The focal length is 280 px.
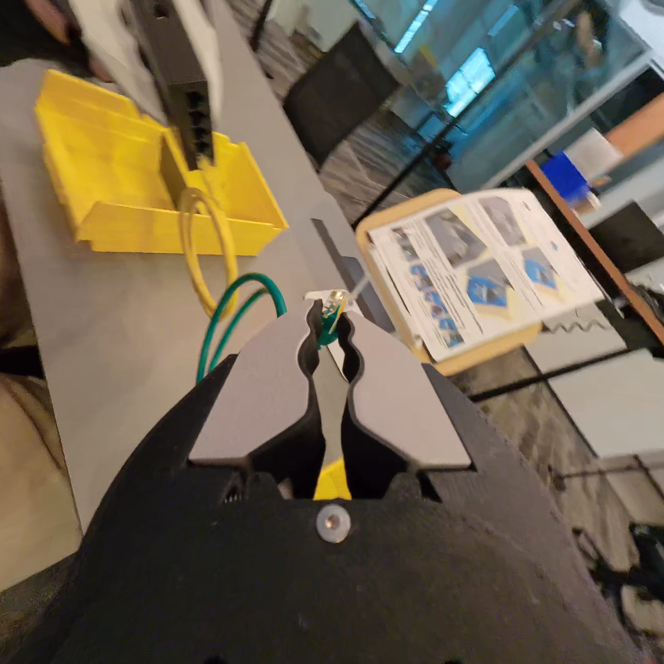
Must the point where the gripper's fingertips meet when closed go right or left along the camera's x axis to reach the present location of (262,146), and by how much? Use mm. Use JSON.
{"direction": "left", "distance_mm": 203}

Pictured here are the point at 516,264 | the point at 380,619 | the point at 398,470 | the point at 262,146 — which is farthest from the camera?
the point at 262,146

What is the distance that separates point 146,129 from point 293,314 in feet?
1.787

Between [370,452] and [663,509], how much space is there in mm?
7084

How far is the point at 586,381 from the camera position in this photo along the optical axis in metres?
3.688

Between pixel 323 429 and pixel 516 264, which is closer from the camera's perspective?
pixel 323 429

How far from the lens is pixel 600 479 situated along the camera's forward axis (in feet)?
11.796

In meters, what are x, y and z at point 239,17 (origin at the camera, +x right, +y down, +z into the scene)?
(-1.029, -3.509, 3.111)

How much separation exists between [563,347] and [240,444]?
189.97 inches

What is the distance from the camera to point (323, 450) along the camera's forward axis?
0.450m

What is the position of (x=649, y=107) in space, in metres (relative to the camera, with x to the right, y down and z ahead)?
(2.075, -1.464, 1.818)

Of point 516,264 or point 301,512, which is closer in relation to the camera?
point 301,512

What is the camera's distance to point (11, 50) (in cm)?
23.9

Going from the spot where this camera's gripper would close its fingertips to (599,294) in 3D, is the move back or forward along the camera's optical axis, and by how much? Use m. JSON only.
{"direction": "forward", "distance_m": 0.428}

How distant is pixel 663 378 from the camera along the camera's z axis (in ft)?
10.536

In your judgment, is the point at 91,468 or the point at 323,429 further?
the point at 323,429

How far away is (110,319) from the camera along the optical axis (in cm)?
35.8

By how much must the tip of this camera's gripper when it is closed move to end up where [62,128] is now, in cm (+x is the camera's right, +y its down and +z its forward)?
(-38.8, -28.3, 25.8)

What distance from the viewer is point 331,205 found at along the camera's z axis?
0.907 meters

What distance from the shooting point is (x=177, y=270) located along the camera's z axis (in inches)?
17.74

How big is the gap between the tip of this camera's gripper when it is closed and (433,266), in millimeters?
438

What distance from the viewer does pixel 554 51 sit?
12.172ft

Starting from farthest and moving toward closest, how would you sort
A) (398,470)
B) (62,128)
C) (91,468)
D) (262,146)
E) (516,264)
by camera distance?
(262,146) → (516,264) → (62,128) → (91,468) → (398,470)

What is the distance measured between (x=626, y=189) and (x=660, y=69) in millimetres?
997

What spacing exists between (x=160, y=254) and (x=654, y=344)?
1.924 meters

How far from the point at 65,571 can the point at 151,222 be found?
0.886 metres

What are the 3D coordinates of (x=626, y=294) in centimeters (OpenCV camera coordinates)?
(132.5, -16.9, 125.2)
